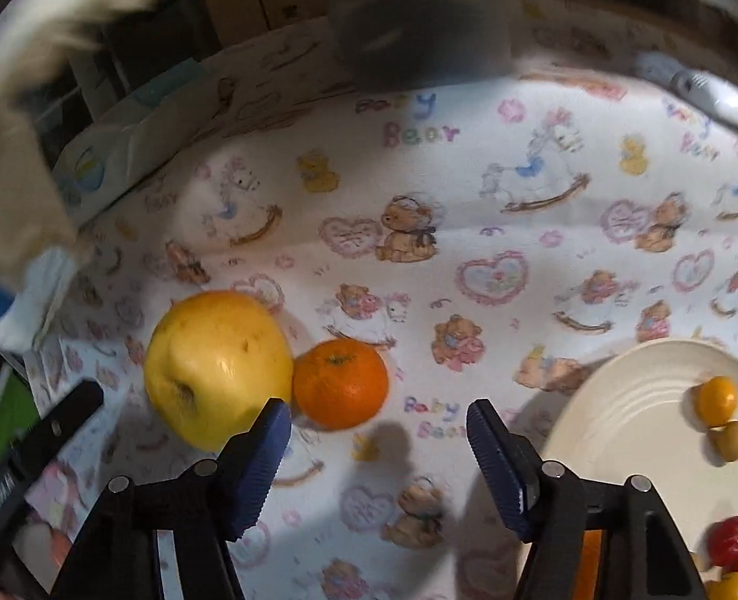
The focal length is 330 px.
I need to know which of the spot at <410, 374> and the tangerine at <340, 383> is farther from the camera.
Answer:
the spot at <410, 374>
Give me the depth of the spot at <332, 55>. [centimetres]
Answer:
17.3 cm
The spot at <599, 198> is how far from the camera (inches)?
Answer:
4.2 in
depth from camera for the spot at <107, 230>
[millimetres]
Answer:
157 mm
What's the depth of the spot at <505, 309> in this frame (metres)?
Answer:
0.160 m
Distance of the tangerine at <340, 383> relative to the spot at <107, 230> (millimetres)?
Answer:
180 mm
